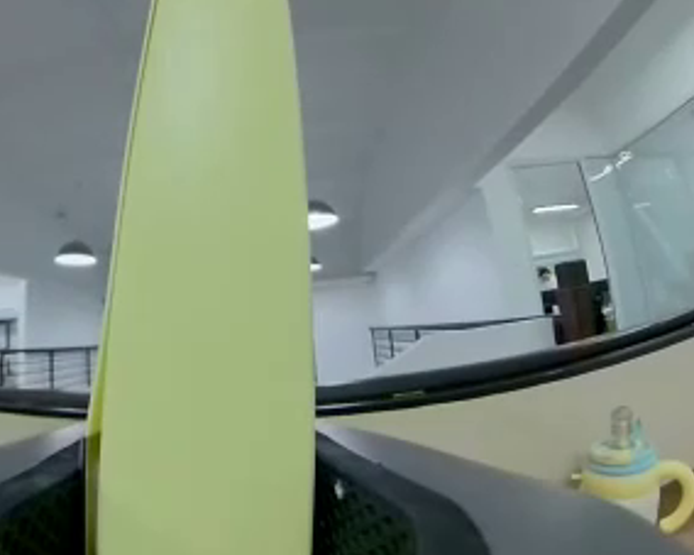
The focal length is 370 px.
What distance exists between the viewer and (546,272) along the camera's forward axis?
3.476 meters

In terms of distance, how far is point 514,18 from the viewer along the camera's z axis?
2.077 metres

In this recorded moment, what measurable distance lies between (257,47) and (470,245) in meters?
4.004

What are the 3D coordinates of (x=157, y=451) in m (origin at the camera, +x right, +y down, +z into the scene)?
(-0.036, 0.037, 0.066)

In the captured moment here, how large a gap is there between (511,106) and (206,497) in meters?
2.884

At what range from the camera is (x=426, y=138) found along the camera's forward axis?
12.097ft

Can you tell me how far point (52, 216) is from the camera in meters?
4.266

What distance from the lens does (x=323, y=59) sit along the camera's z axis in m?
3.229

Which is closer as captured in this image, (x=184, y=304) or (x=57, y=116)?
(x=184, y=304)

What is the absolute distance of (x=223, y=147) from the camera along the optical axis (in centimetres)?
8.7

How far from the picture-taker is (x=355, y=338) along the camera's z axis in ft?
20.963

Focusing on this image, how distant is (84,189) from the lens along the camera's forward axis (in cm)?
410.3

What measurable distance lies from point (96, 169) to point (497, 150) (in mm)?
4401

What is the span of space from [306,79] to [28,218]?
4388mm

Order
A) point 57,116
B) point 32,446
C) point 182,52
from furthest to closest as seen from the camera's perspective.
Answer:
point 57,116 > point 182,52 > point 32,446

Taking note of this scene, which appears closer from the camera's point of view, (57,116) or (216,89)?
(216,89)

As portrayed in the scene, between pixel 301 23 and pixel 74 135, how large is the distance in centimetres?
272.7

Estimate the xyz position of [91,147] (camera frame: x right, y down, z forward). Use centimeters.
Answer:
(-286.4, -152.3, 338.6)

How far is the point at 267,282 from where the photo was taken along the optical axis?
8.3 cm

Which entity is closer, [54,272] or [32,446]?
[32,446]

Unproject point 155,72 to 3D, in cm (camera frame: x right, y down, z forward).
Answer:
(-5.0, -5.8, 8.3)

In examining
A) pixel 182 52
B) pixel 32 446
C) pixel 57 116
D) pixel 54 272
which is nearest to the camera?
pixel 32 446

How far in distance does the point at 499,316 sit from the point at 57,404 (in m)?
3.633
